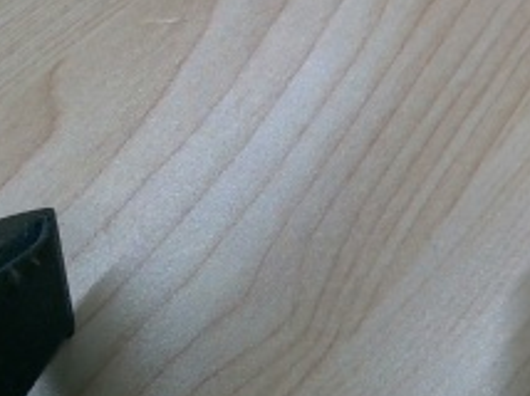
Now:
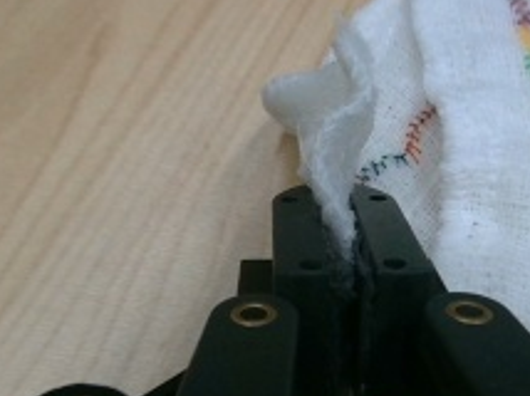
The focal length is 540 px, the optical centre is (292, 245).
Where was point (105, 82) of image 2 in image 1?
out of view
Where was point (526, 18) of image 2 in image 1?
out of view
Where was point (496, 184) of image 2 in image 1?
out of view
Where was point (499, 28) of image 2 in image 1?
out of view
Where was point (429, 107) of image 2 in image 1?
out of view
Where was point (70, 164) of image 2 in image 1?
out of view
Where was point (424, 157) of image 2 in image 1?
out of view
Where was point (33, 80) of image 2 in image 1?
out of view
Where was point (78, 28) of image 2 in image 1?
out of view
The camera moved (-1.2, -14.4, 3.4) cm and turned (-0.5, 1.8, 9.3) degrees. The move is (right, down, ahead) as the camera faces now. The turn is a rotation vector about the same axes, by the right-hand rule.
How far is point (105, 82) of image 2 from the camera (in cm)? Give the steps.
Match in image 1: out of view, so can't triangulate
Depth by eye ≈ 14.3 cm
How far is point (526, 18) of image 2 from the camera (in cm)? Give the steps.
Match in image 1: out of view, so can't triangulate
Depth by eye ≈ 14.3 cm
